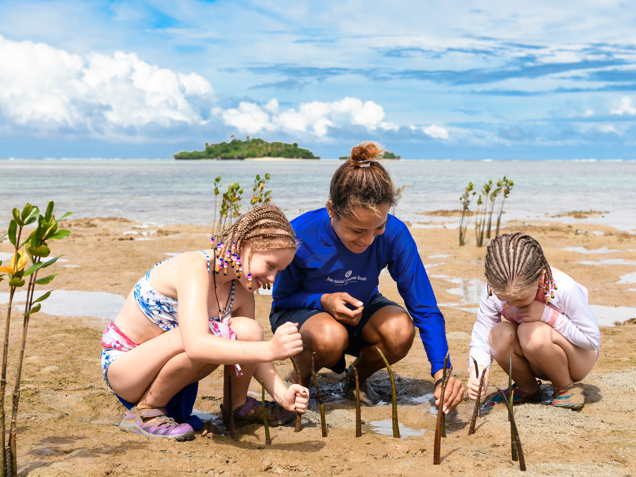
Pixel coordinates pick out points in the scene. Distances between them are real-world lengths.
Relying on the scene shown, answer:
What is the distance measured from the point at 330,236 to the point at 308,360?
796 mm

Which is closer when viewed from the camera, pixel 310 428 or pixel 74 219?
pixel 310 428

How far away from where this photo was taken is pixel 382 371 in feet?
14.2

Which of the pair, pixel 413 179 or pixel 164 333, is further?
pixel 413 179

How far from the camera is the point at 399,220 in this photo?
3.70 meters

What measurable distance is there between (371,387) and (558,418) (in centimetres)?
128

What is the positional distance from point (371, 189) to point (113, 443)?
182 cm

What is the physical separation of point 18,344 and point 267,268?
2.92 metres

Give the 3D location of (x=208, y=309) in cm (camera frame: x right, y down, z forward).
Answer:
(-53, 34, 259)

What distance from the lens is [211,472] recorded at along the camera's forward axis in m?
2.28

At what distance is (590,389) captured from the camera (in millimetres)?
3409

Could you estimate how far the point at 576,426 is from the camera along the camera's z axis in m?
2.81

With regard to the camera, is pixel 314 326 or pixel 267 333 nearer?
pixel 314 326

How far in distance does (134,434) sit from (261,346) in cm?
93

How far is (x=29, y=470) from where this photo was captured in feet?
6.81

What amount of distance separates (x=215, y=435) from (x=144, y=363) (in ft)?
1.93

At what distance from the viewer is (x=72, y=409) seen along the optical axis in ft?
10.4

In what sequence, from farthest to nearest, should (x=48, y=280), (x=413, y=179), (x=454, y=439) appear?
1. (x=413, y=179)
2. (x=454, y=439)
3. (x=48, y=280)

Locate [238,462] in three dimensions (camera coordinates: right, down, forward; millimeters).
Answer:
(-358, 1012, 2410)

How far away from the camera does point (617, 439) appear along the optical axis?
8.54ft

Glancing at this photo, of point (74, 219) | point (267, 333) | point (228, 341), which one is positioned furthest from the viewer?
point (74, 219)

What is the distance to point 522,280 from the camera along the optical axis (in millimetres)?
2740

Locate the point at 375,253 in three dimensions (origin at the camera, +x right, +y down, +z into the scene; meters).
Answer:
(0.37, 0.10, 3.50)
